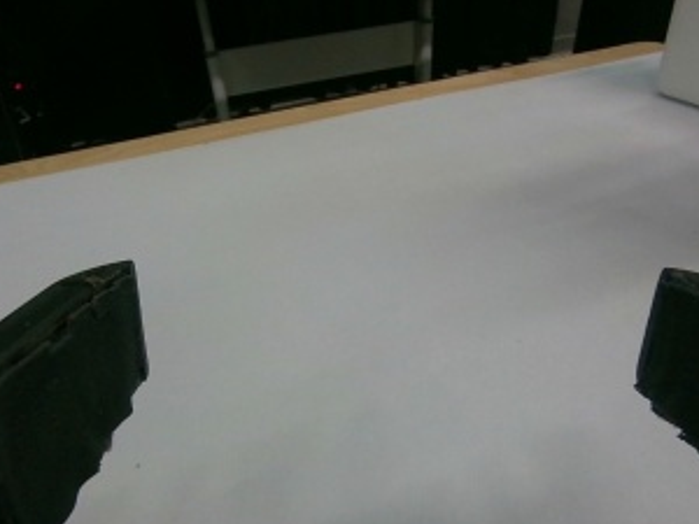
Range to the spot at pixel (634,47)?

Seen from the camera, the spot at pixel (634,47) lies at a depth of 62.7 centimetres.

Range to the spot at pixel (271,201)?

Seen from the camera, the spot at pixel (271,201) lies at a depth of 33.4 centimetres.

Range to the spot at pixel (320,61)?

Seen from the camera, the spot at pixel (320,61) lies at a depth of 176.0 centimetres.

Range to the spot at pixel (346,133)?

Seen from the camera, the spot at pixel (346,133) lies at a depth of 41.9 centimetres.

Range to the spot at pixel (315,250)?

Seen from the camera, the spot at pixel (315,250) lies at a depth of 28.6 centimetres.

Range to the spot at pixel (546,259)?

Seen from the camera, the spot at pixel (546,259) lies at a depth of 26.7 centimetres.

